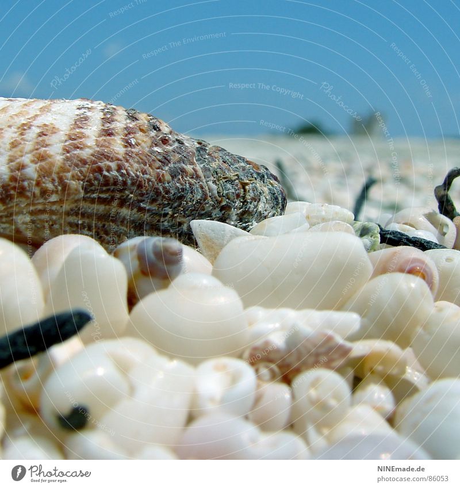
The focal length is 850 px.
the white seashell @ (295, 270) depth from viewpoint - 0.076 m.
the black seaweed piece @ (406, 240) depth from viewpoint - 0.098 m.
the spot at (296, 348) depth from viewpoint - 0.067 m.
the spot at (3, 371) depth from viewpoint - 0.066 m.
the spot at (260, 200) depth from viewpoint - 0.107 m.
